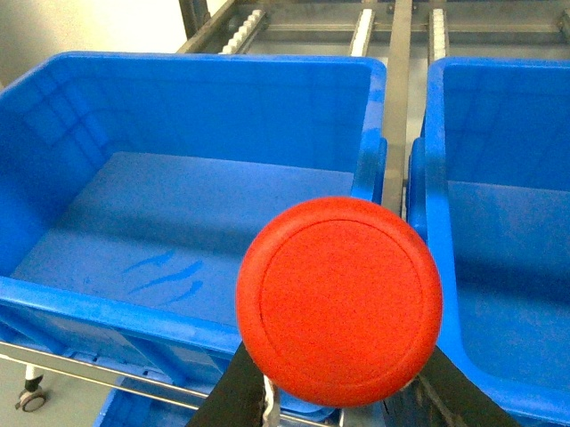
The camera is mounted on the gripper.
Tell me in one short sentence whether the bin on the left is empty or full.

The bin on the left looks empty.

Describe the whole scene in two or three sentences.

Two open blue bins sit side by side, with the one on the right cut off by the edge of the photo. A smooth, round red object is in front of them near the middle, with dark and metallic parts below it. Metal rails run behind and beneath the bins.

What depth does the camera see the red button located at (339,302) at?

5.9 centimeters

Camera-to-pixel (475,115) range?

38.6 centimeters

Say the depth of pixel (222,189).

49.0 centimeters

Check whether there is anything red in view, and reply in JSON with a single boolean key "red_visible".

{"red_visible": true}

